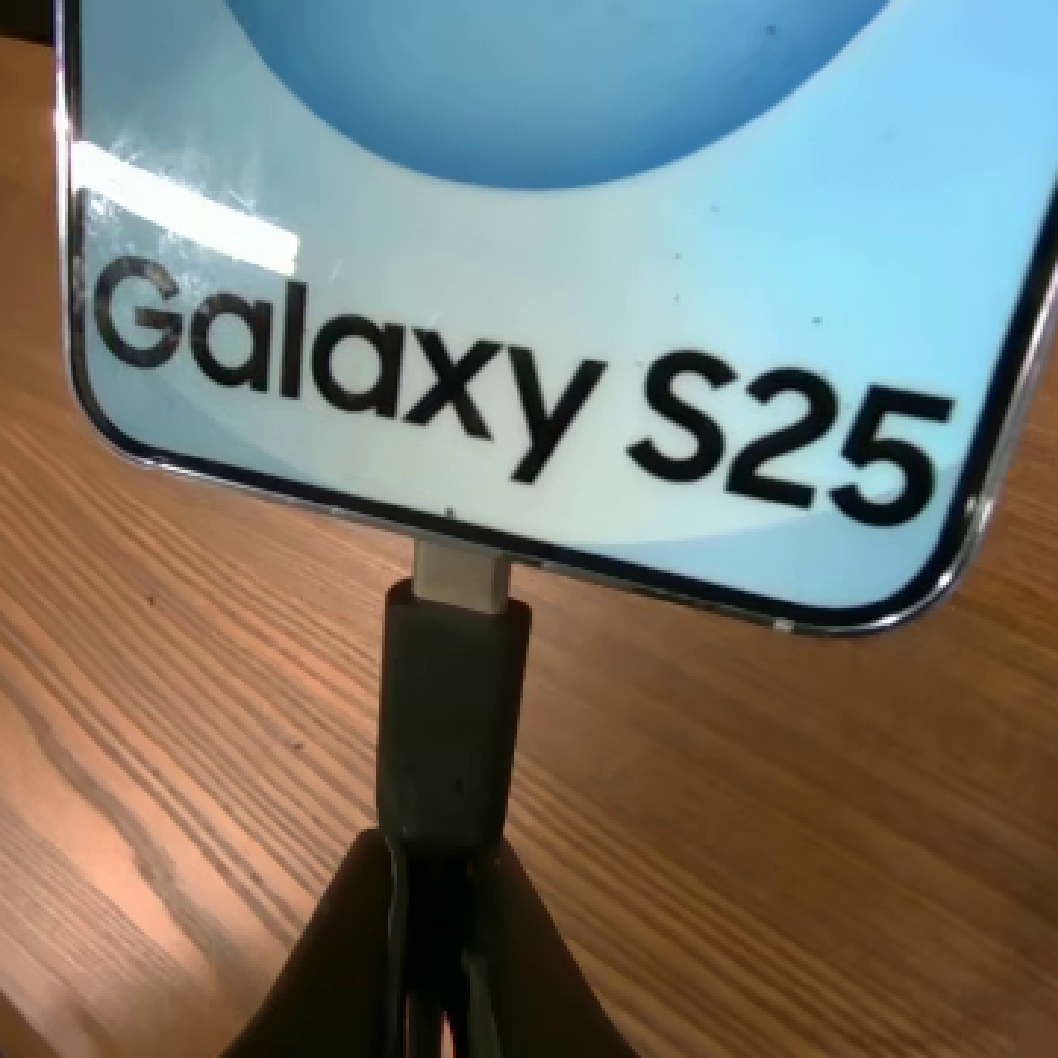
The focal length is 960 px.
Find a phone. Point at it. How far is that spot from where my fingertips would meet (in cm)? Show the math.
Where the fingertips would meet: pixel (433, 876), depth ~ 9.5 cm
Phone: pixel (571, 280), depth ~ 6.2 cm
Ahead = object depth - fingertip depth = 6.2 - 9.5 = -3.3 cm
Right of the fingertips ~ 0.9 cm
Down from the fingertips ~ -5.1 cm
Straight-line distance = sqrt(ahead**2 + right**2 + down**2) = sqrt((-3.3)**2 + 0.9**2 + (-5.1)**2) = 6.1 cm
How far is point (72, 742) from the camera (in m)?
0.433
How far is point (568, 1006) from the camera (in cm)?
6.0
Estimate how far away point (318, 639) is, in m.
0.397
